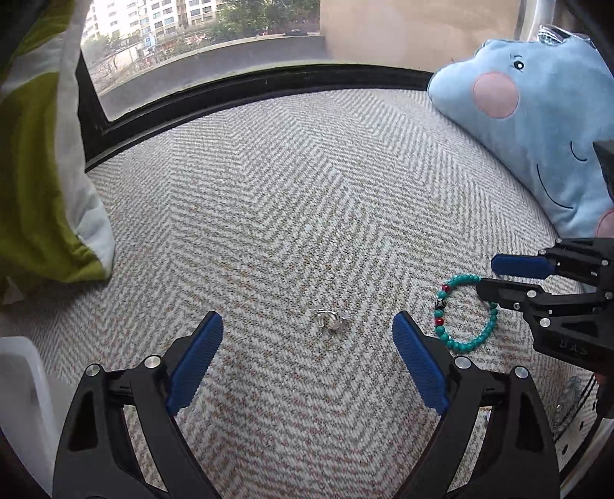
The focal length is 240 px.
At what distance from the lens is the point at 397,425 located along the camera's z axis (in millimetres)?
103

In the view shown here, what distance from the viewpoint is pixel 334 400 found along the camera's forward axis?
4.47 inches

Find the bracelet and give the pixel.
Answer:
(466, 342)

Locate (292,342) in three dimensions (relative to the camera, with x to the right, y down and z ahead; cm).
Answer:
(-0.8, 5.4, 13.2)

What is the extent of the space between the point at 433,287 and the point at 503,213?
0.15 m

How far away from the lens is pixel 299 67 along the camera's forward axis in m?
0.30

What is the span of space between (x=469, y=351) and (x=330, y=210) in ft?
0.49

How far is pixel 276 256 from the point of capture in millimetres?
160

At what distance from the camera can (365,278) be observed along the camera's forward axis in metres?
0.15

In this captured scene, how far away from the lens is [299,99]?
0.29 m

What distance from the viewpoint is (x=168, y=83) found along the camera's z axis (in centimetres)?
25.5

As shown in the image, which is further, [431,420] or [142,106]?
[142,106]

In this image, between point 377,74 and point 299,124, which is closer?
point 299,124

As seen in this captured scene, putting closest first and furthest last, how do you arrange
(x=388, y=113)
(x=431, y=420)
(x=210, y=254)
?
(x=431, y=420) → (x=210, y=254) → (x=388, y=113)

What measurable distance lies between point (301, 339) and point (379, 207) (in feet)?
0.39

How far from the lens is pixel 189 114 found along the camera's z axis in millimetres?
279

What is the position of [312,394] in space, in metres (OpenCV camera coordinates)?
(0.003, 0.081, 0.116)

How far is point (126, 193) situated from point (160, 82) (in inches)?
8.22
